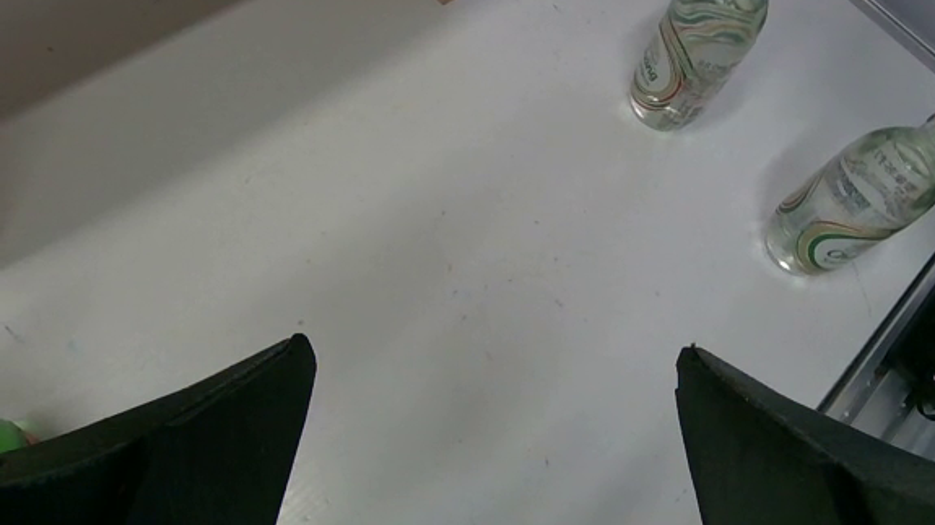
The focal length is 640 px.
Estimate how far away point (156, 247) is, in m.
0.41
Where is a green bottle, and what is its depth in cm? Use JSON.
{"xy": [887, 179], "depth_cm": 38.4}
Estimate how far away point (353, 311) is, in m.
0.41
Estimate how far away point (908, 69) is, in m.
0.61
